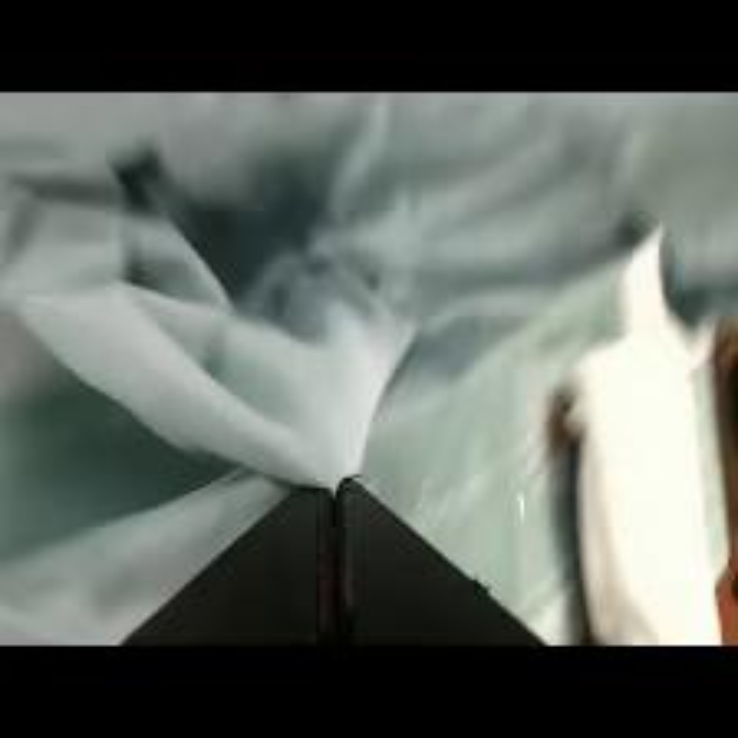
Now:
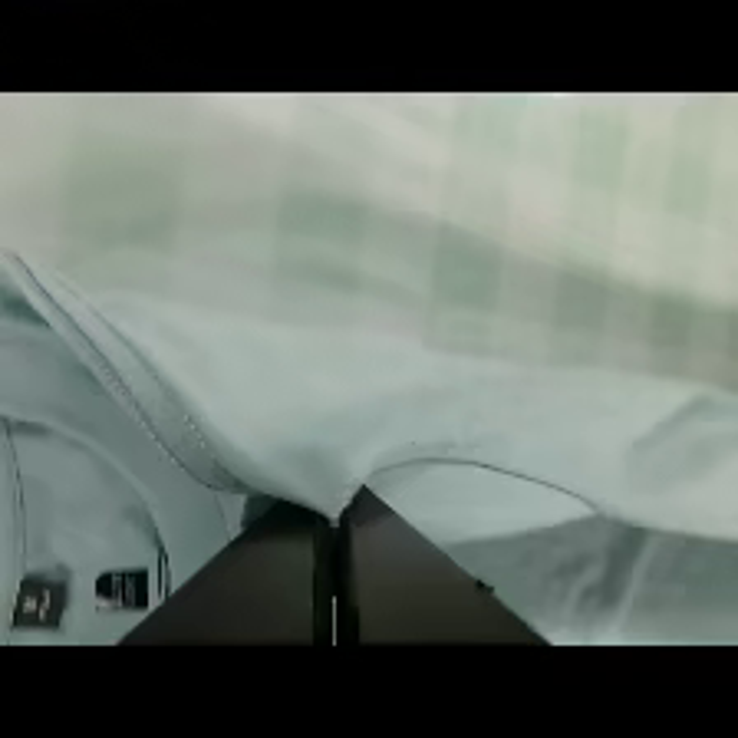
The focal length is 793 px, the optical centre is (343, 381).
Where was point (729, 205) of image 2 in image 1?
out of view
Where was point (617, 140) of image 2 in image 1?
out of view
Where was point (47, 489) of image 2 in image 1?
out of view
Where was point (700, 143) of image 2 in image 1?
out of view
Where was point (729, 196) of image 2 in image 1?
out of view
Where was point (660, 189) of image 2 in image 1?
out of view
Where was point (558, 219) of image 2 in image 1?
out of view
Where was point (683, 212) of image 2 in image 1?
out of view
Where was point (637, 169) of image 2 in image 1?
out of view
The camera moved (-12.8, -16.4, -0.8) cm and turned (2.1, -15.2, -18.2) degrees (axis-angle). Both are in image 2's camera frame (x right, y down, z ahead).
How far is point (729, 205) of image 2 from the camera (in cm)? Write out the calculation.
Match in image 1: out of view, so can't triangulate
Depth by eye ~ 44.6 cm
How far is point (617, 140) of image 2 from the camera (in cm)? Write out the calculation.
Match in image 1: out of view, so can't triangulate
Depth by eye ~ 38.9 cm
